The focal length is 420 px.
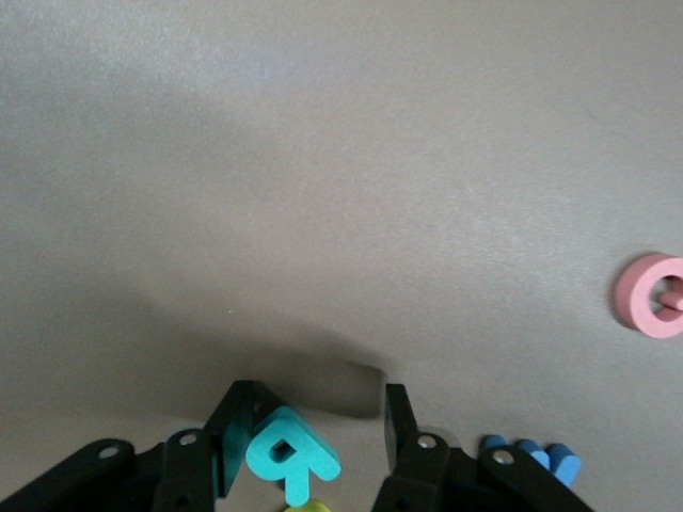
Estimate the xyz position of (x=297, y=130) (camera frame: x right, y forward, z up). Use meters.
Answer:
(-0.016, 0.141, 0.044)

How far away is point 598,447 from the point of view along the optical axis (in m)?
0.177

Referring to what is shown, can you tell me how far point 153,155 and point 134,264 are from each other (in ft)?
0.124

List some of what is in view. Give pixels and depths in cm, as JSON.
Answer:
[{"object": "teal letter", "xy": [291, 453], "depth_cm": 15.3}]

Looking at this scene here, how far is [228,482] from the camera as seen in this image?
127 mm

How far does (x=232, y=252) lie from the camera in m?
0.146

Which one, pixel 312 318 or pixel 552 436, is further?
pixel 552 436

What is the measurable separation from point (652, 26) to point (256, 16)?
14.0cm

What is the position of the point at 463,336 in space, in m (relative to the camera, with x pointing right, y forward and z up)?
(0.046, 0.161, -0.030)

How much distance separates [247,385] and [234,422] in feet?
0.068

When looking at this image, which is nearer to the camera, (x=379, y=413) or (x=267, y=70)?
(x=267, y=70)

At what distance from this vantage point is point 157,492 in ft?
0.290

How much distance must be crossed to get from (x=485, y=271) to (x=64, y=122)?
0.154 m

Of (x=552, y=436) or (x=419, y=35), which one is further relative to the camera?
(x=552, y=436)

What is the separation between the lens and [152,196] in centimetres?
14.0

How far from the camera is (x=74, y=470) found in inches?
3.98

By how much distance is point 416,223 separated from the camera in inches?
5.95

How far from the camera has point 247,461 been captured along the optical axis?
0.490 feet
